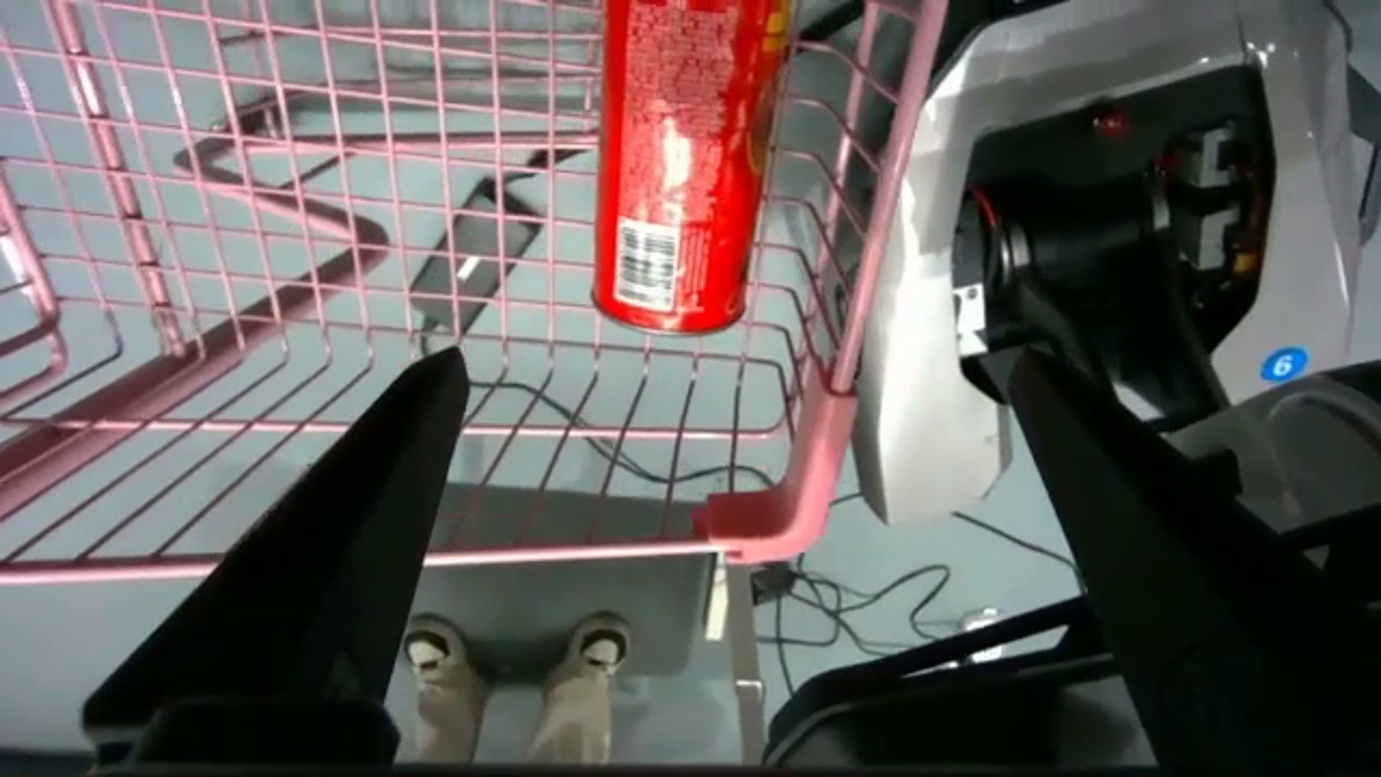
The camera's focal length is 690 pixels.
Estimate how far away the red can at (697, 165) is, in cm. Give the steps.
Actual size ≈ 5.9 cm
Edges: (599, 161), (763, 168)
Apparent size = √((763 − 599)² + (168 − 161)²) = 164 px
Depth = focal length × actual size / apparent size = 690 × 5.9 / 164 = 24.8 cm
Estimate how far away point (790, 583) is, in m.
1.29
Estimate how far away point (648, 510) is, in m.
1.16
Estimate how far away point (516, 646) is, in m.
1.33
